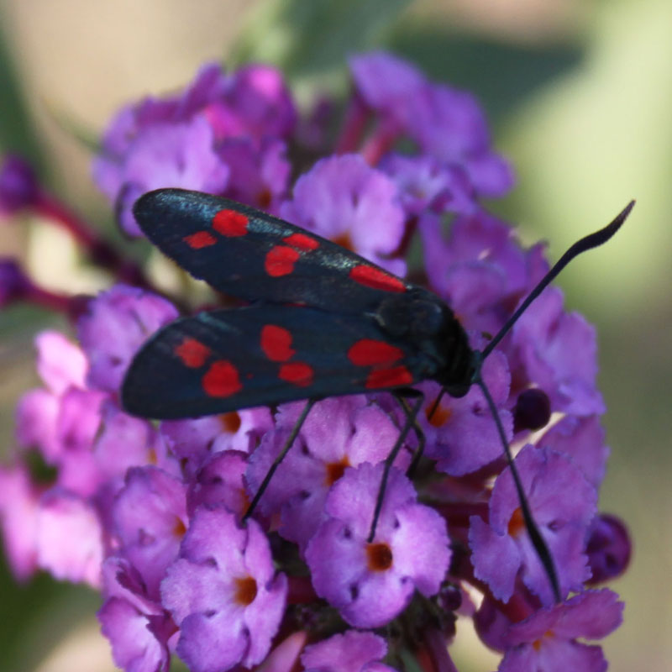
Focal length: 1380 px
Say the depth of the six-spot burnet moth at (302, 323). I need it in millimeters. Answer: roughly 70 millimeters
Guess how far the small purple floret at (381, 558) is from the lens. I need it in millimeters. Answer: roughly 70 millimeters
